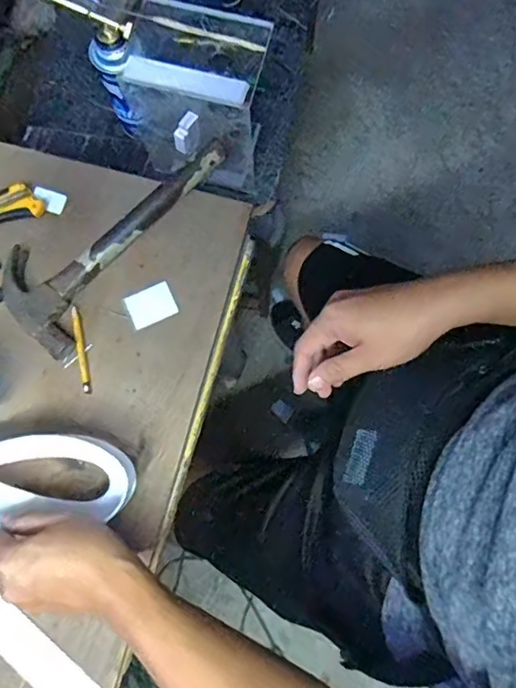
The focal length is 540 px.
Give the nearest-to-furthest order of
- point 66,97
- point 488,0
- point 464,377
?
point 464,377 → point 66,97 → point 488,0

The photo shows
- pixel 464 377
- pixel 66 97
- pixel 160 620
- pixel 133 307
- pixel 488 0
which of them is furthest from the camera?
pixel 488 0

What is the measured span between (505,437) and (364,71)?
49.68 inches

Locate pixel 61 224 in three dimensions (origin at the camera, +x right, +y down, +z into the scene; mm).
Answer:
(-222, -135, 603)

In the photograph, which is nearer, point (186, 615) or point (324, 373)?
point (186, 615)

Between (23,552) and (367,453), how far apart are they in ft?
0.964

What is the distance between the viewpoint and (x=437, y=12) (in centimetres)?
140.6

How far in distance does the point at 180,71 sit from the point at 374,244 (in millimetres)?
943

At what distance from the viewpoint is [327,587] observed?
517mm

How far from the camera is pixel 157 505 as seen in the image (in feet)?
1.851

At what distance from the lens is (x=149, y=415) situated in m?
0.573

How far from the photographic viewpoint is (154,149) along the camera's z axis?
2.604 feet

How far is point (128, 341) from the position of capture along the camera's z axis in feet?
1.925

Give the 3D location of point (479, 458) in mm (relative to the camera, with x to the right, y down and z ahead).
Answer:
(157, 81, 379)

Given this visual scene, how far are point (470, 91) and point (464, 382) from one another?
47.29 inches

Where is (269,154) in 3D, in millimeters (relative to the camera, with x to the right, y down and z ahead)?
(17, -296, 827)

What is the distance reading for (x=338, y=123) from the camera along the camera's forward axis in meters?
1.402

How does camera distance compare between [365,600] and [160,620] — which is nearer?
[160,620]

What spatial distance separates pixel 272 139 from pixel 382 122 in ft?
2.327

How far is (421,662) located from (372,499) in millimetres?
136

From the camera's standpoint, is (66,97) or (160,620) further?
(66,97)

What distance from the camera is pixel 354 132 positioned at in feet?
4.651

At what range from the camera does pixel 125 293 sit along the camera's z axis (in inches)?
23.34
